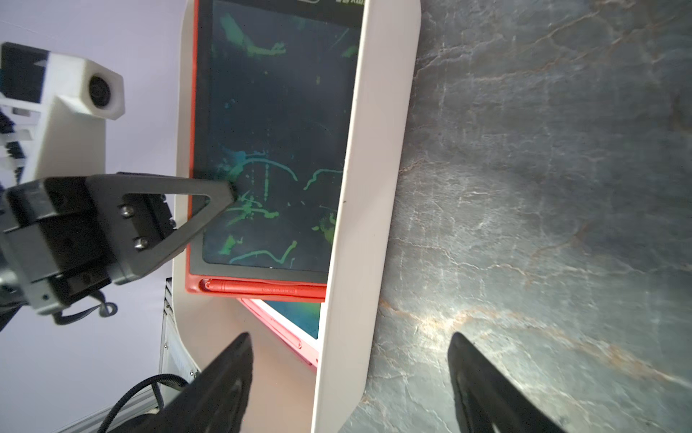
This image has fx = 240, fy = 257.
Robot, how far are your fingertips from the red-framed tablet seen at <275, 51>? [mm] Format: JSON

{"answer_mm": 177}

